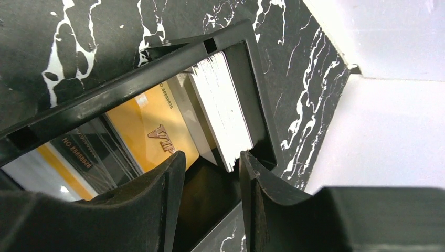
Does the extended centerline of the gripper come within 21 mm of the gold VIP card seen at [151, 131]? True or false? false
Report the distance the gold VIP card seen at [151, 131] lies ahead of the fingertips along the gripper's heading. 3 cm
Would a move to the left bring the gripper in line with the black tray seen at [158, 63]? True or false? true
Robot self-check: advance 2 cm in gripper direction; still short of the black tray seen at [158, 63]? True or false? false
